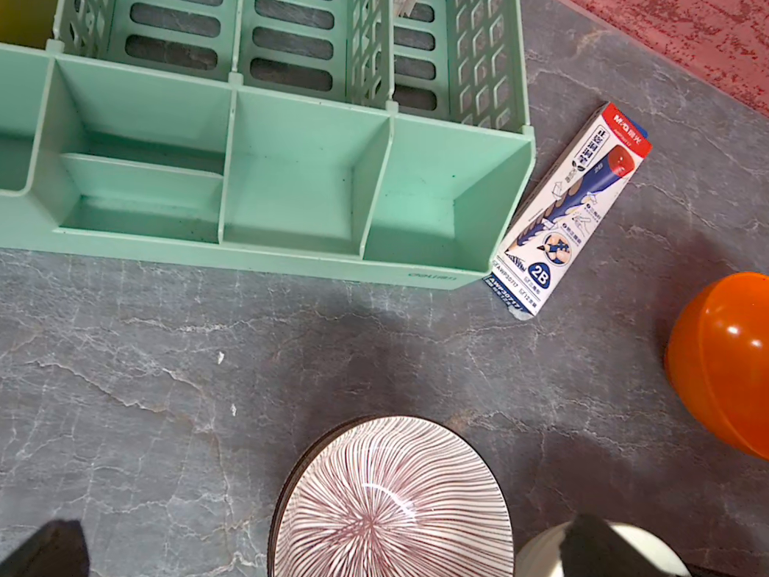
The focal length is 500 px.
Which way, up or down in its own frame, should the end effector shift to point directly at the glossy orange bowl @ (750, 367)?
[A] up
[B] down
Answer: B
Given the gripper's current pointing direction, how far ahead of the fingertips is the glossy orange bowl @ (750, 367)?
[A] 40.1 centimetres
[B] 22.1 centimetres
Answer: B
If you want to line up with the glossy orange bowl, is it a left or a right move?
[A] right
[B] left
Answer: A
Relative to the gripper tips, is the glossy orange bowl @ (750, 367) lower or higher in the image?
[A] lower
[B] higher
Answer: B
